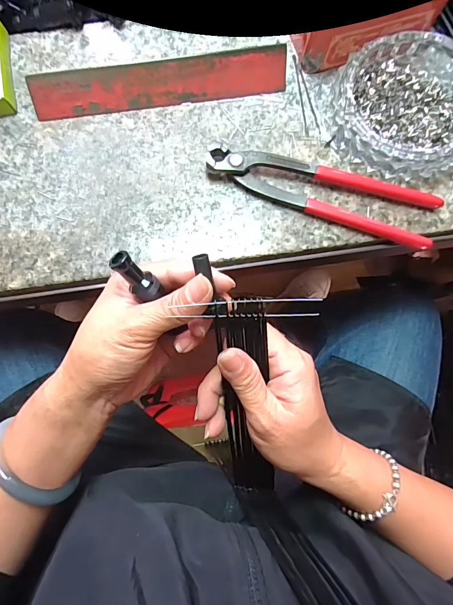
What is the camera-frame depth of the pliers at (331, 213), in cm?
30.0
